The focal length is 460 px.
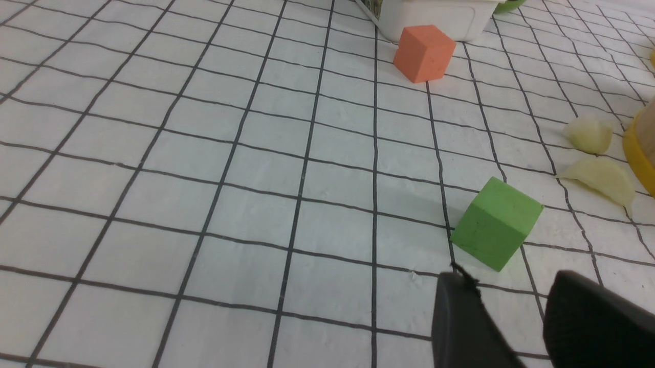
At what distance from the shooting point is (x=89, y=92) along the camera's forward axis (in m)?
0.32

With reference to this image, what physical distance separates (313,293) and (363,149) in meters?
0.13

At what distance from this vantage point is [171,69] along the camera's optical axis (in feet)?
1.18

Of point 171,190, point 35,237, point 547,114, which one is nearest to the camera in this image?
point 35,237

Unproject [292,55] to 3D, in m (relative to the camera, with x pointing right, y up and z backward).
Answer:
(-0.034, 0.119, -0.409)

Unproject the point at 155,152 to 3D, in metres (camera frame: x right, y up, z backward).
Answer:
(-0.111, 0.024, -0.293)

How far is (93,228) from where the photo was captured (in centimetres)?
24.6

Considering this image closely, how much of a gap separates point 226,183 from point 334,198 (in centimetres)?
6.8

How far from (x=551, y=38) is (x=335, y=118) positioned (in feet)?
1.22

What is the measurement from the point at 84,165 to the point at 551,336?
26.1 centimetres

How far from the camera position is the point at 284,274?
0.814 ft

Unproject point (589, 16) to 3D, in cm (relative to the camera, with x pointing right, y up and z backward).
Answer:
(36.9, 24.8, -66.2)

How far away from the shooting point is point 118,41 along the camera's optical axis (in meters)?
0.37

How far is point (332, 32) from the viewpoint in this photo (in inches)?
17.98

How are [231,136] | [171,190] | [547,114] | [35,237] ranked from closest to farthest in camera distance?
[35,237] < [171,190] < [231,136] < [547,114]

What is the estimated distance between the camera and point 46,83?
1.047ft

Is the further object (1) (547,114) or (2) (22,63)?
(1) (547,114)

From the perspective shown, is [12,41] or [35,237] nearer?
[35,237]

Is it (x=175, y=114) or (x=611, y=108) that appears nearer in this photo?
(x=175, y=114)

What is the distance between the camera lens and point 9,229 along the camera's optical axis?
236 millimetres

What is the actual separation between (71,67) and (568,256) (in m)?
0.37

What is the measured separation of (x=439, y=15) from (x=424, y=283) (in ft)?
0.97

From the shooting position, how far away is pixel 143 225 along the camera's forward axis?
0.25 m
